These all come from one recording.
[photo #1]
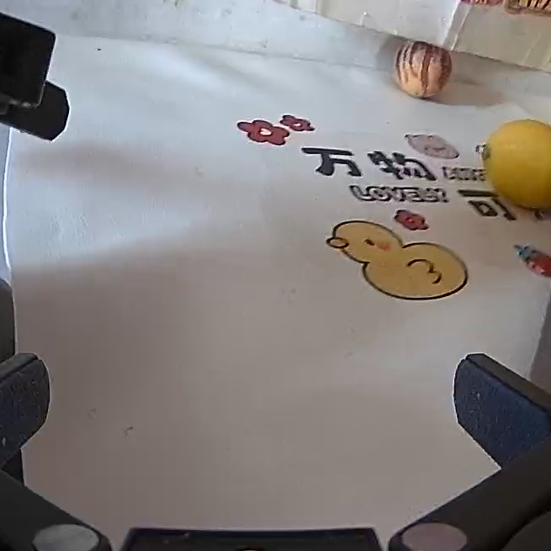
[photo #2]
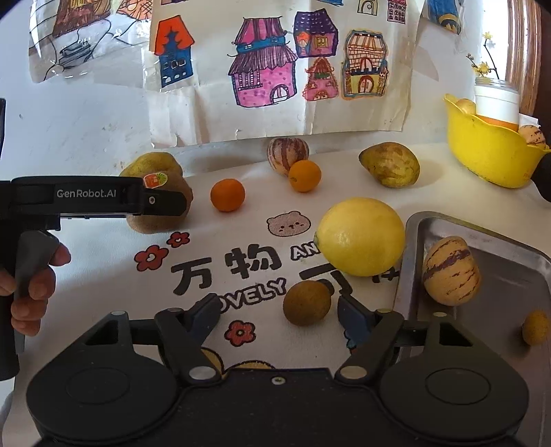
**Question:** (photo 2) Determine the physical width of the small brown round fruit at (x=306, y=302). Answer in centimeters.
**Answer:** About 2.9 centimeters

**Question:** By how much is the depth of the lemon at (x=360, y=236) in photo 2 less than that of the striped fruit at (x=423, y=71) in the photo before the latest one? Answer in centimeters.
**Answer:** 31.8 centimeters

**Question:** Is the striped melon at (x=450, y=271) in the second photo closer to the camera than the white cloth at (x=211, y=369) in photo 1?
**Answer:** Yes

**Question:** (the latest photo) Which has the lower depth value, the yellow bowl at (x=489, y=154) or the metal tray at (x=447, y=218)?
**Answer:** The metal tray

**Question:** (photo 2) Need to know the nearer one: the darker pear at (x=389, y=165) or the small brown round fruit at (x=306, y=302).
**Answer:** The small brown round fruit

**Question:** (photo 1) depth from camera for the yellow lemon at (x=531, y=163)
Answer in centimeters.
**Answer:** About 35.2 centimeters

